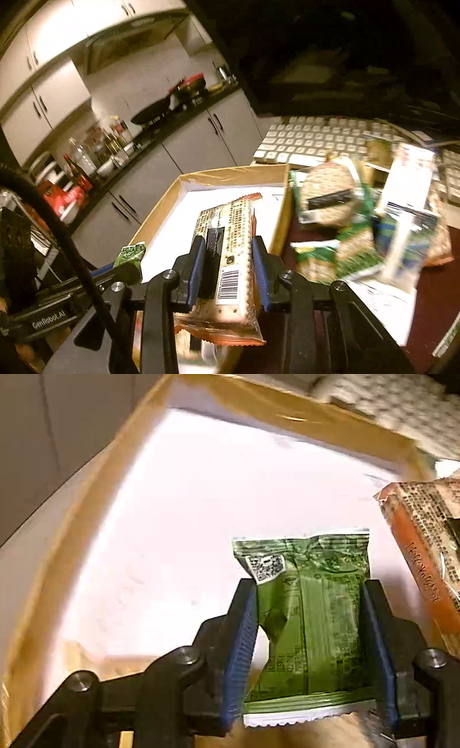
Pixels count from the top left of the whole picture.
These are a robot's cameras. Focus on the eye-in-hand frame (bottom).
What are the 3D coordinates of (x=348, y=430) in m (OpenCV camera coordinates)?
(0.098, -0.109, 0.275)

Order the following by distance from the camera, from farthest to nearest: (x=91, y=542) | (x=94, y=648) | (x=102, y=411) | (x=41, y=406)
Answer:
(x=102, y=411) → (x=41, y=406) → (x=91, y=542) → (x=94, y=648)

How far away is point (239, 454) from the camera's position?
0.268 m

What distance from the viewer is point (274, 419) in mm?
279

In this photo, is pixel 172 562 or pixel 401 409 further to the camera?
pixel 401 409

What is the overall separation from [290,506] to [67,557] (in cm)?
15.6

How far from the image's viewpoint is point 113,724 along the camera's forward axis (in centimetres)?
7.8

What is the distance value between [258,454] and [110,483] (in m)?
0.120

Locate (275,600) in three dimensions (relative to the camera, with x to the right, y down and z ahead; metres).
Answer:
(0.015, 0.013, 0.121)

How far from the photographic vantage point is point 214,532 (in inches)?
9.04

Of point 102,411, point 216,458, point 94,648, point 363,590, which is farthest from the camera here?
point 102,411

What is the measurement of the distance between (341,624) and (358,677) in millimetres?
19

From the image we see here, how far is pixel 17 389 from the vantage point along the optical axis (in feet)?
2.186

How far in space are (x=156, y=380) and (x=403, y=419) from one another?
111.0 centimetres

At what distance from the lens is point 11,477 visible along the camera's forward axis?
2.659 ft

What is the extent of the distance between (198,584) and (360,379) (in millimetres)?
270

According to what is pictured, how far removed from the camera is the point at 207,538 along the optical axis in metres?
0.227

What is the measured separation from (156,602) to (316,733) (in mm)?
109

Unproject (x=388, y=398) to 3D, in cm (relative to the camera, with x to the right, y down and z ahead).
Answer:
(15.6, -16.4, 30.8)

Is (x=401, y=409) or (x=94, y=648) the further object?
(x=401, y=409)

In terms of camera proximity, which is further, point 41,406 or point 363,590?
point 41,406

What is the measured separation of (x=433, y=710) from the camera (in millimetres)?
62

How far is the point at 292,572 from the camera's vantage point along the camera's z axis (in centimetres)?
12.3
